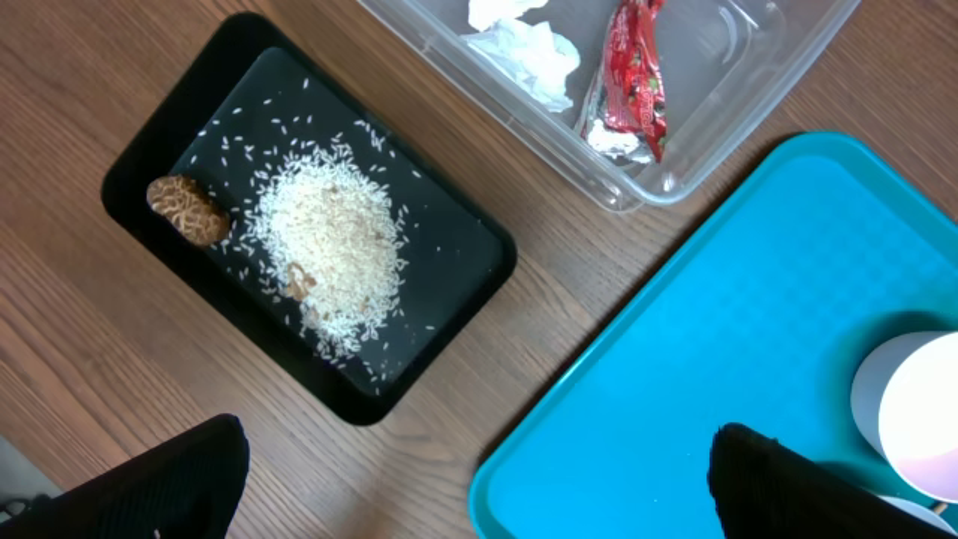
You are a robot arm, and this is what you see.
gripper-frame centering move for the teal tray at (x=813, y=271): Right by 25.6 centimeters, then down by 9.1 centimeters.
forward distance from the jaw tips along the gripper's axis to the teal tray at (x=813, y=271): 26.4 centimeters.
